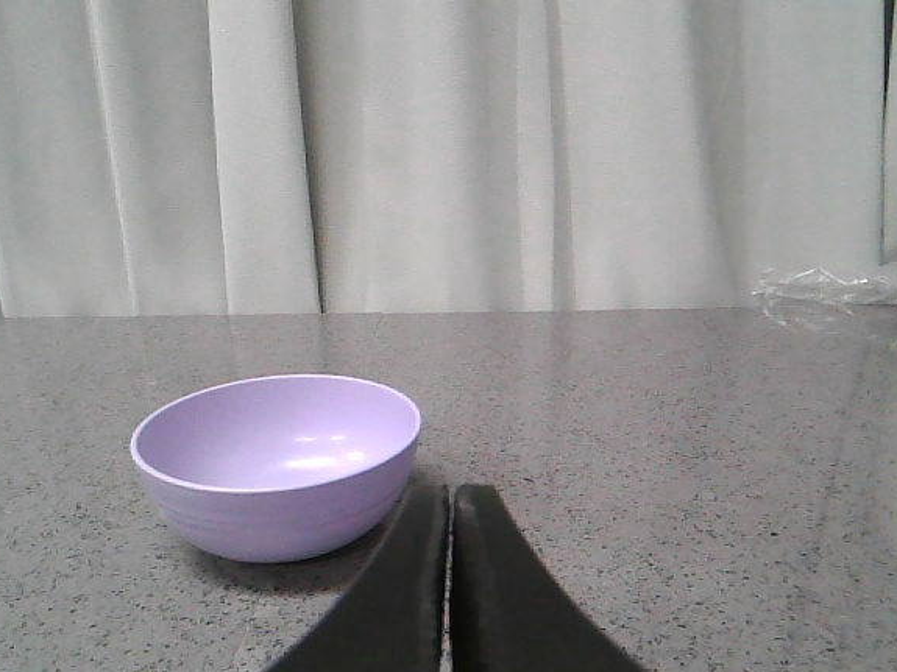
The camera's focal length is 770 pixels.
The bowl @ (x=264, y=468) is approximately 11.3 cm in width.
